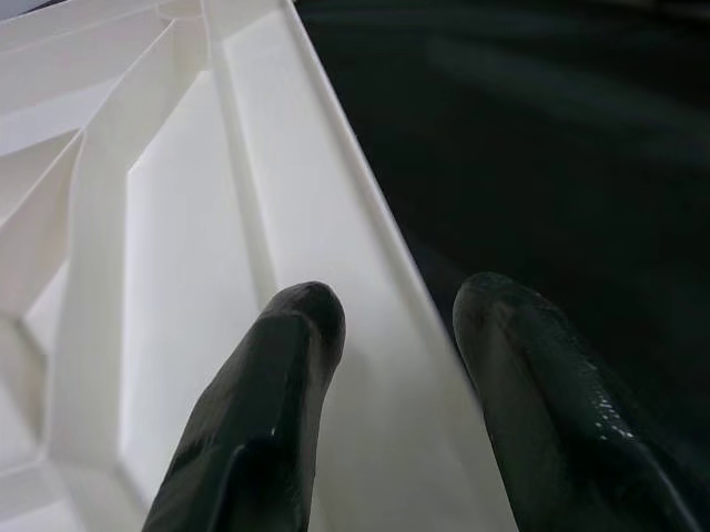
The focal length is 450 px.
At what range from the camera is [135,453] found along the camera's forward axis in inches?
4.39

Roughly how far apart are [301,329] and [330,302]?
0.022 m

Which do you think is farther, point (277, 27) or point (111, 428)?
point (277, 27)

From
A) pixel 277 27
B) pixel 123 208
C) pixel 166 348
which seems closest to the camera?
pixel 166 348

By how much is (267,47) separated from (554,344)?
0.704 feet

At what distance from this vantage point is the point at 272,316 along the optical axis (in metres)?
0.077

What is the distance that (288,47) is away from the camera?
22.3 centimetres

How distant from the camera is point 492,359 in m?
0.079

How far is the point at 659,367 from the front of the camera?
112 millimetres

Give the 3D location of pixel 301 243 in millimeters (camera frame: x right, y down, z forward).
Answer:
(-20, -7, 155)

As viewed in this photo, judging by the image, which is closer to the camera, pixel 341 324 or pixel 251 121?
pixel 341 324

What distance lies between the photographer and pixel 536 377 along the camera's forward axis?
64mm

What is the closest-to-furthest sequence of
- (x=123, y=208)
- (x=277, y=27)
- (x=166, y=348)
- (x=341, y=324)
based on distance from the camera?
1. (x=341, y=324)
2. (x=166, y=348)
3. (x=123, y=208)
4. (x=277, y=27)

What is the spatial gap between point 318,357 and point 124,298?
0.313 feet

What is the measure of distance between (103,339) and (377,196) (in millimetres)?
97

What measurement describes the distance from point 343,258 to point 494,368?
7.5 cm

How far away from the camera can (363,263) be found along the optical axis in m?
0.139

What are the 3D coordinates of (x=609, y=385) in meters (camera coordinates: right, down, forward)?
(0.034, 0.017, 0.062)

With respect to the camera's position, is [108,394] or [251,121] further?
[251,121]

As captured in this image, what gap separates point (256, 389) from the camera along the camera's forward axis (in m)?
0.063

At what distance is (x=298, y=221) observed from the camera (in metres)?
0.162

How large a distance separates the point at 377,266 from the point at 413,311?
2.0 cm

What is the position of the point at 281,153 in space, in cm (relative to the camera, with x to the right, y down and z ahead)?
(-3.2, -4.6, 18.5)
